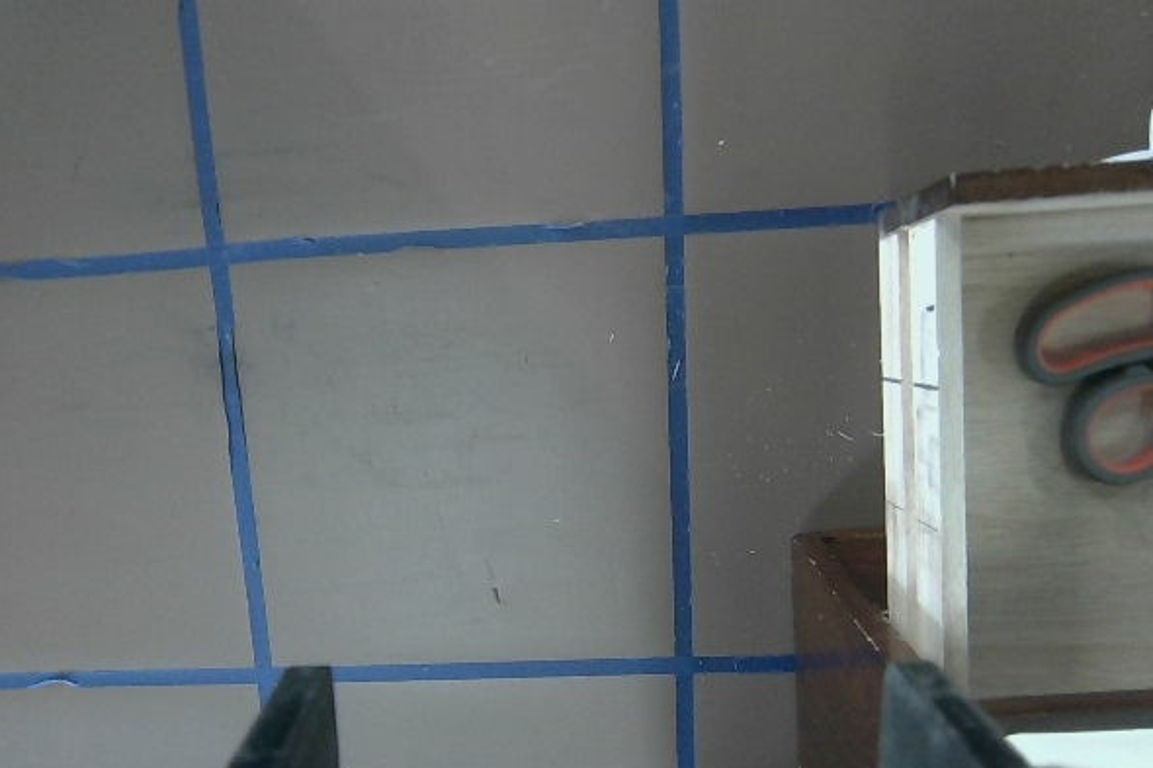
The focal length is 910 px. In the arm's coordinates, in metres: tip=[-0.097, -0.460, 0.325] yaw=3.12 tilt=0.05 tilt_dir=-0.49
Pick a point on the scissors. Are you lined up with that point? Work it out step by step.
Scissors: at (1085, 337)
Spot straight below the gripper: (607, 410)
Error right in the image ≈ 0.179 m
Error up in the image ≈ 0.043 m
Image right, in the arm's axes = (cos(yaw), sin(yaw)) = (cos(3.12), sin(3.12)) = (-1.000, 0.022)
Image up, in the arm's axes = (-sin(yaw), cos(yaw)) = (-0.022, -1.000)
Move = error right · image right + error up · image up = 0.179 · (-1.000, 0.022) + 0.043 · (-0.022, -1.000) = (-0.180, -0.039) m
Target = tip + move = (-0.097, -0.460) + (-0.180, -0.039) = (-0.277, -0.499) m
Distance to move = √((-0.180)² + (-0.039)²) = 0.184 m
Lined up (within 0.02 m)? 0.184 ≥ 0.02, so no
